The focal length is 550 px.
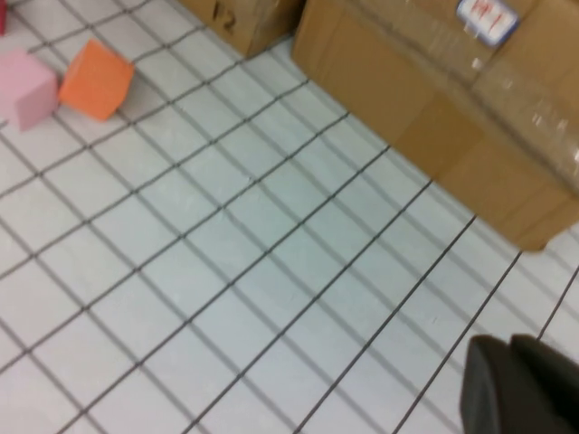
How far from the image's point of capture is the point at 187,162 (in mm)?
414

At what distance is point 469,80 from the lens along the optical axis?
386mm

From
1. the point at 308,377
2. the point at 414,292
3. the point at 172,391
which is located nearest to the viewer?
the point at 172,391

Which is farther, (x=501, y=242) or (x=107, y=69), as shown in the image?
(x=501, y=242)

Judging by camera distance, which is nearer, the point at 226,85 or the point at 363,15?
the point at 363,15

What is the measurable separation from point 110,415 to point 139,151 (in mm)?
188

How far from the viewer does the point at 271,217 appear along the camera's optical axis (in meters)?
0.411

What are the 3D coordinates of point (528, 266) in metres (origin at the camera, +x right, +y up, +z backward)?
(0.201, -0.031, -0.462)

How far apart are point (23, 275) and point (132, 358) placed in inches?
3.30

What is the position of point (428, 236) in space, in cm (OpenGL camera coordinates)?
(11.4, -0.6, -44.6)

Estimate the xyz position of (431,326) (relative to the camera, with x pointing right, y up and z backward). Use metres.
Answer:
(0.106, -0.071, -0.403)

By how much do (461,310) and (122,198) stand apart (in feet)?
0.862

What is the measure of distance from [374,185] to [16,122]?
0.889 ft

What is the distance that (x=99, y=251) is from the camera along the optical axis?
14.03 inches

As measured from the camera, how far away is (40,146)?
38.2cm

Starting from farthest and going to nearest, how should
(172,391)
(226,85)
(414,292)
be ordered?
(226,85) → (414,292) → (172,391)

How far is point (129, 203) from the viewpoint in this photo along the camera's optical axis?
0.380 meters

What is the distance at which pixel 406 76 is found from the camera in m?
0.423

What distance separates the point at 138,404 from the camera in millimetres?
318

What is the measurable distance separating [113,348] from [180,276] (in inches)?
2.46

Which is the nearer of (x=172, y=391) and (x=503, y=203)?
(x=172, y=391)

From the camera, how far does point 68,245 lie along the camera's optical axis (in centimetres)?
35.3

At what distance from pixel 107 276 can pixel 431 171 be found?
0.913 ft
